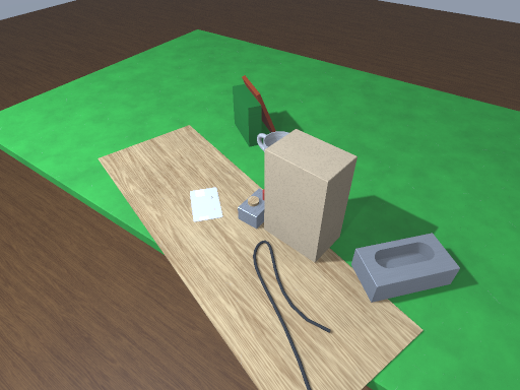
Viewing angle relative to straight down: 47°
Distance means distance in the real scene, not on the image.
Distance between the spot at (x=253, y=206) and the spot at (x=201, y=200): 5 in
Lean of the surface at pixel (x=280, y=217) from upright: 0°
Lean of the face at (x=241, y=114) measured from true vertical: 0°
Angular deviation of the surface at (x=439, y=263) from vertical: 89°
